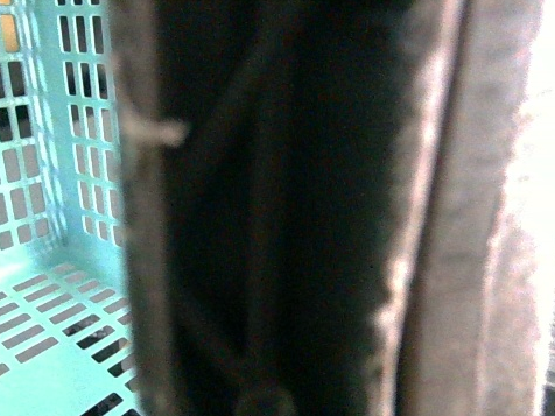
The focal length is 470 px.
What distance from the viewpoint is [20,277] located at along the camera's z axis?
1.024 ft

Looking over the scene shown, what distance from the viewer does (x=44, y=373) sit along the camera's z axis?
0.805 ft

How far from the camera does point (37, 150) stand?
307 millimetres

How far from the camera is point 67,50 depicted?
0.915 feet

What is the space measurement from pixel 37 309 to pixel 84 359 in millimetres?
57

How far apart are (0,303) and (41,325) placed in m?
0.037

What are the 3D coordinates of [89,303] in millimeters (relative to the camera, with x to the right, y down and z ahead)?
(-125, 63, 297)

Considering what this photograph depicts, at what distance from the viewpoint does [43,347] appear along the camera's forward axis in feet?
0.854

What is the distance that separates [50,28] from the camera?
0.275 meters

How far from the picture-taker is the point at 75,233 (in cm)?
32.8

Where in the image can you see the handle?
[302, 232]

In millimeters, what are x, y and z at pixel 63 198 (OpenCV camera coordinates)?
(-152, -7, 320)

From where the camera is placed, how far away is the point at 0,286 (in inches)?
11.94
